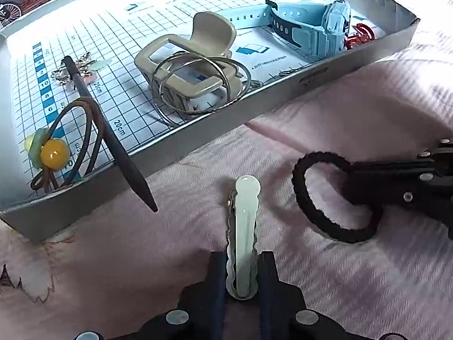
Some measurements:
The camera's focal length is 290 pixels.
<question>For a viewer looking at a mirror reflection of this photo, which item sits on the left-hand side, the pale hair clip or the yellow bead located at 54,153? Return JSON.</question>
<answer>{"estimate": "the pale hair clip"}</answer>
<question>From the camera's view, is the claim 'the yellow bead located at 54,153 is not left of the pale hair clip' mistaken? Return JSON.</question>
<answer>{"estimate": "yes"}</answer>
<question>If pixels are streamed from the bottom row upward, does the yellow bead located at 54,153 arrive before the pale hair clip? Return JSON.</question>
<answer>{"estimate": "no"}</answer>
